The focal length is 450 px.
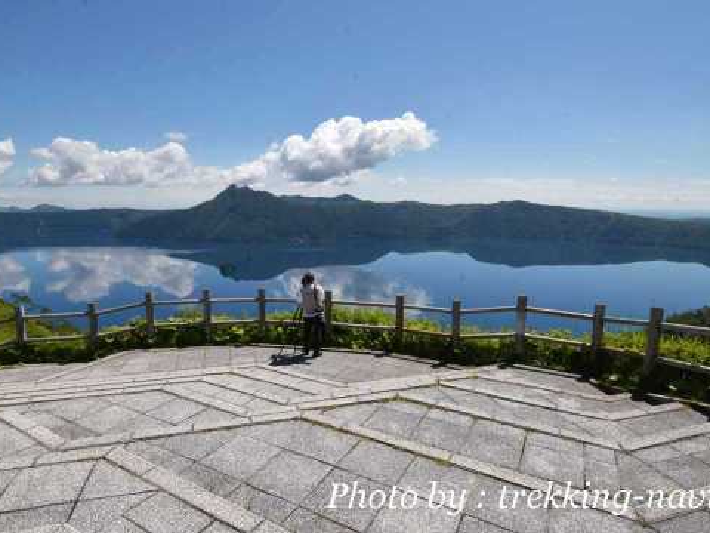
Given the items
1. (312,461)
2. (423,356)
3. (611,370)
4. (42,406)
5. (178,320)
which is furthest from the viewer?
(178,320)

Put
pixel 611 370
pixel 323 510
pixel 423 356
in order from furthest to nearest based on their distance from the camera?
pixel 423 356 → pixel 611 370 → pixel 323 510

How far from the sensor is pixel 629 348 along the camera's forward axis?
31.9 ft

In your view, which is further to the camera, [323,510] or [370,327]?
[370,327]

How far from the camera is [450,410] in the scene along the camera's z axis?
24.4 ft

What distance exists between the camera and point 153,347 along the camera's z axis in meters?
13.2

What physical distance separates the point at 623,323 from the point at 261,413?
7723 millimetres

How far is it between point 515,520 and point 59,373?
10.9 m

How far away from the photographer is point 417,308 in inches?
488

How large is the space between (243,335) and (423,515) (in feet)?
31.2

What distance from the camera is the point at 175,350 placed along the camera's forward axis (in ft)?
41.6

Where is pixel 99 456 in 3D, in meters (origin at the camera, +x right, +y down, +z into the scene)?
(-3.36, 2.51, 5.75)

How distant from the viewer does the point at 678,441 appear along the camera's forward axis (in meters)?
6.56

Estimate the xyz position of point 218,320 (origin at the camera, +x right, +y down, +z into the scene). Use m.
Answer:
(-4.29, 1.71, 13.80)

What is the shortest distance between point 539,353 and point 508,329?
137 cm

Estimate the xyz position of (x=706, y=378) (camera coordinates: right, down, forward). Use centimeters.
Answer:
(650, 209, 861)

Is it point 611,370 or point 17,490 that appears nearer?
point 17,490

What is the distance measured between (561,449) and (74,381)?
9702 mm

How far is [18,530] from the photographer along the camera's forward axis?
4429mm

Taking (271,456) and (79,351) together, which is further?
(79,351)

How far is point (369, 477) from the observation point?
5450mm

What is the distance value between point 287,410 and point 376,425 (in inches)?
58.5

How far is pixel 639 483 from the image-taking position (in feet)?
18.0
